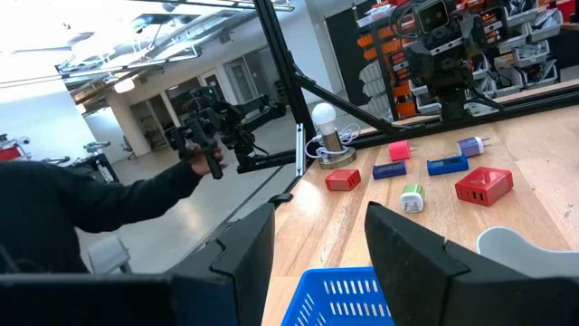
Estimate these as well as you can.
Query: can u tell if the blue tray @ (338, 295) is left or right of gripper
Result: right
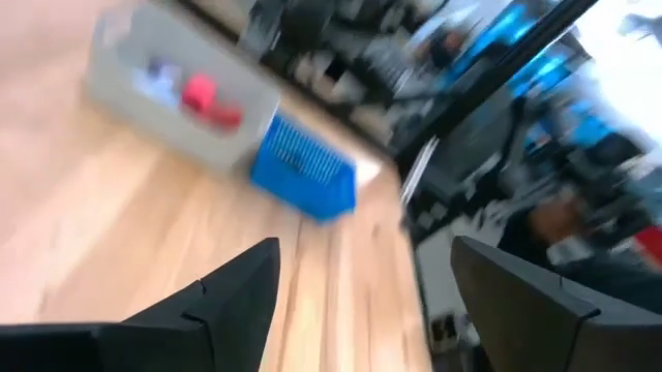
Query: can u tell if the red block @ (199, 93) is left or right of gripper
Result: left
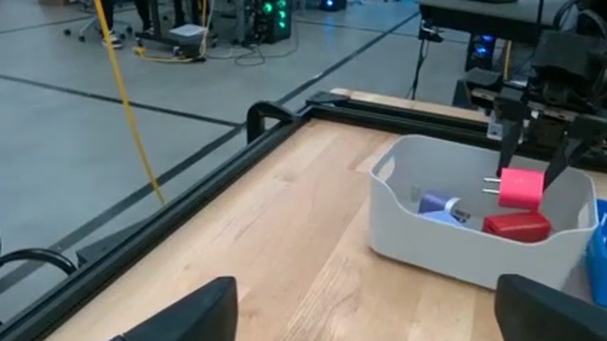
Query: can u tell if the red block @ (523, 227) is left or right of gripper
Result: right
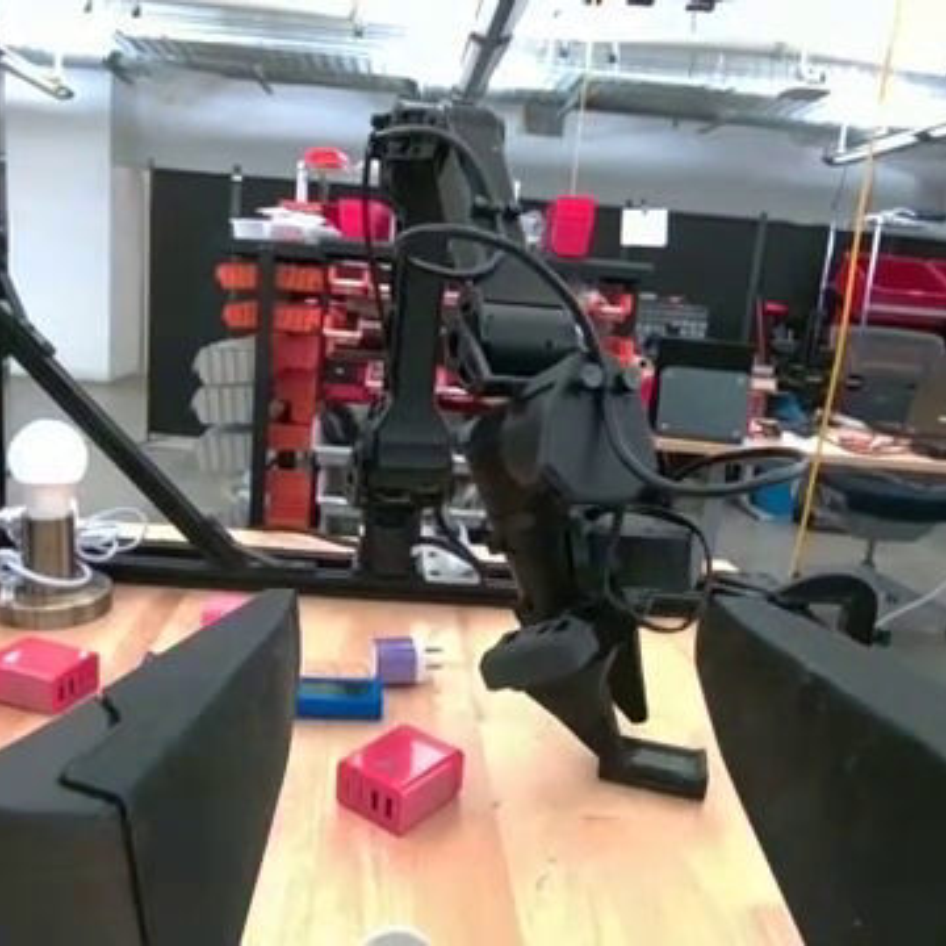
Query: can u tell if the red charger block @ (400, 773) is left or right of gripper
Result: left
